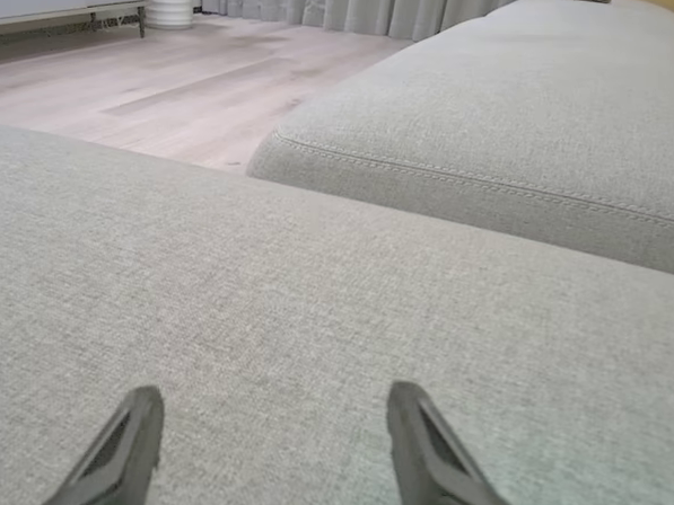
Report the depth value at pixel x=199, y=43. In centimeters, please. 296.6 cm
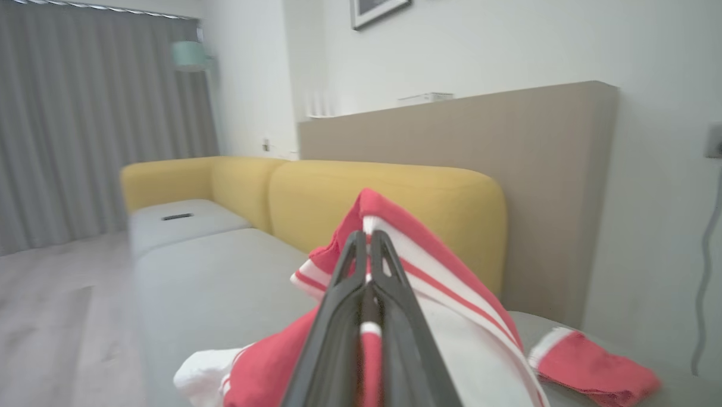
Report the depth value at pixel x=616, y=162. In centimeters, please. 85.1 cm
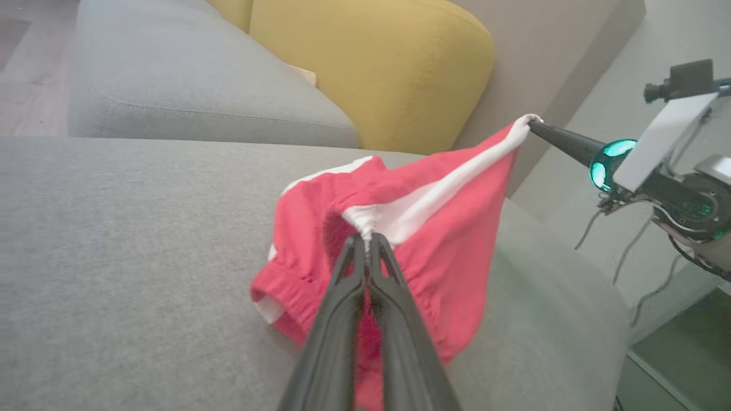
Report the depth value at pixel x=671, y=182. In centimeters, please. 20.1 cm
